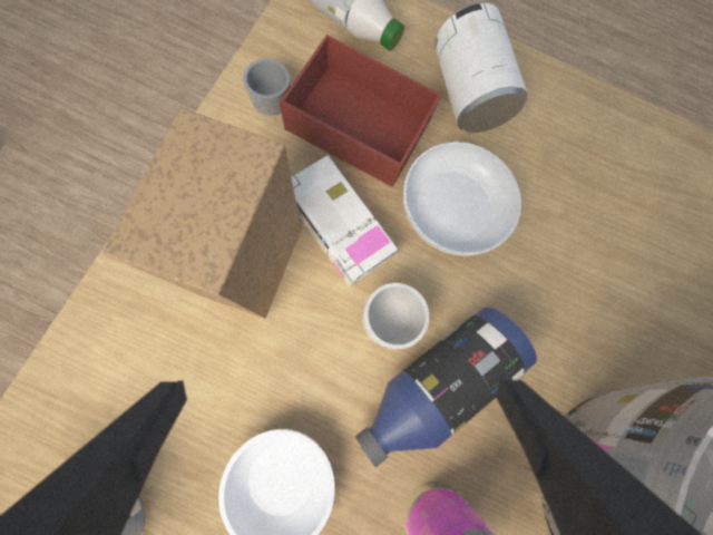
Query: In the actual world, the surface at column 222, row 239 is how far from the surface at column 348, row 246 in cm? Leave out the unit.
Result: 16.2
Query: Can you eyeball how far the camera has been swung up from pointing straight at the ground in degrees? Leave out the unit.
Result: 14
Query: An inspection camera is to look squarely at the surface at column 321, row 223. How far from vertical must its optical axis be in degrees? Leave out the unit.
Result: 0
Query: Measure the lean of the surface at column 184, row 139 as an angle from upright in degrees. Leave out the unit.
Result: 90
